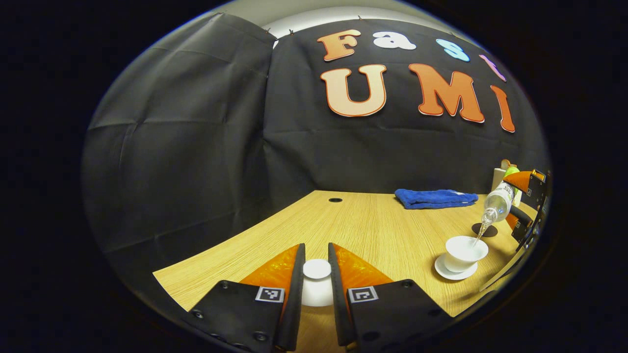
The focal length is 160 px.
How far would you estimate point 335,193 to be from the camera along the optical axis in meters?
0.754

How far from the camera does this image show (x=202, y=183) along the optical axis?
1.478ft

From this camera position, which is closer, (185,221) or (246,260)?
(246,260)

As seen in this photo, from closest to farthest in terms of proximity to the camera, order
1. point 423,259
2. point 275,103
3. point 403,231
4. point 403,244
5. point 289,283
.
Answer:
point 289,283 → point 423,259 → point 403,244 → point 403,231 → point 275,103

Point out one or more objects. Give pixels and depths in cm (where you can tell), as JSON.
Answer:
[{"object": "wooden table", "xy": [373, 231], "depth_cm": 36.7}, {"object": "dark coaster", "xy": [492, 231]}, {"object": "lid", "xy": [317, 282], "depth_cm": 8.9}]

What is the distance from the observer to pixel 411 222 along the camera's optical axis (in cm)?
38.5

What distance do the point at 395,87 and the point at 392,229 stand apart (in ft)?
2.192

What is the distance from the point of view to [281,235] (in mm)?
344

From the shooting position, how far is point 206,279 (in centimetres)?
15.2

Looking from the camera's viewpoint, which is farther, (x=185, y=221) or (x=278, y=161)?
(x=278, y=161)

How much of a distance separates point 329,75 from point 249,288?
903 millimetres

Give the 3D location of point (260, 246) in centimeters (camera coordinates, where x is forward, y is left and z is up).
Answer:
(28.6, 11.3, -16.2)

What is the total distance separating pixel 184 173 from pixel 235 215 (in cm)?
29.6

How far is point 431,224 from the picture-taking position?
1.134 feet

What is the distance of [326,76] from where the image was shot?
655 millimetres

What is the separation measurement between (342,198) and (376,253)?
0.419 metres

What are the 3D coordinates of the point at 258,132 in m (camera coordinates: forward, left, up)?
(0.708, 0.276, 0.262)

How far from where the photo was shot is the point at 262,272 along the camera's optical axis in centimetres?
8.8
